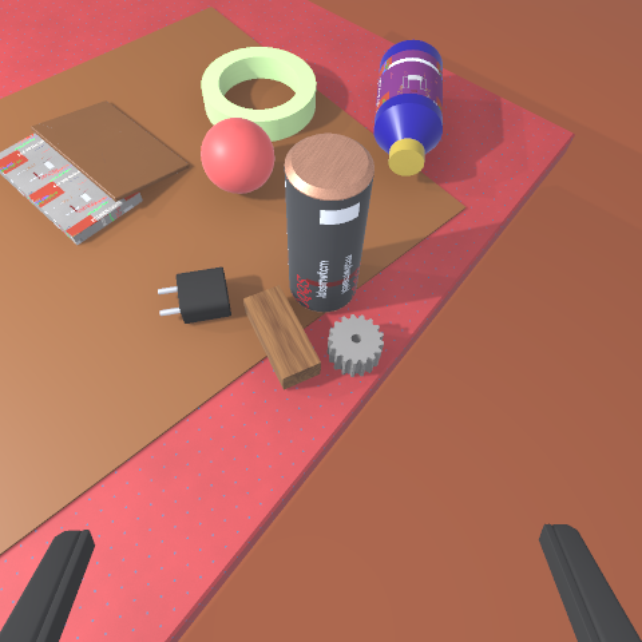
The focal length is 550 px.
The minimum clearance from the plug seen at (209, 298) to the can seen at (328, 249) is 4.8 cm.
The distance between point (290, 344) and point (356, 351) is 4.6 cm.
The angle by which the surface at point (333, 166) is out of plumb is 90 degrees.
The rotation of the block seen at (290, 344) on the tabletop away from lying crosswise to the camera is 64 degrees.
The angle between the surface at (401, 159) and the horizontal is 90 degrees.
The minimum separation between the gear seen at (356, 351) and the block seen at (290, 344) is 1.1 cm.
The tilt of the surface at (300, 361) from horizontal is 1 degree.
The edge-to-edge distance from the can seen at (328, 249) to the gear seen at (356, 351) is 1.5 cm.
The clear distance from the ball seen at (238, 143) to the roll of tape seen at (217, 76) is 2.1 cm.
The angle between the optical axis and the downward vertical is 30 degrees.
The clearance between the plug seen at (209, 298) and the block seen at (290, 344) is 1.1 cm.
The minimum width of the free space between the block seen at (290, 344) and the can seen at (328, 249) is 0.9 cm.
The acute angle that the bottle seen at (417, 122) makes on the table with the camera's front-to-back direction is 4 degrees.
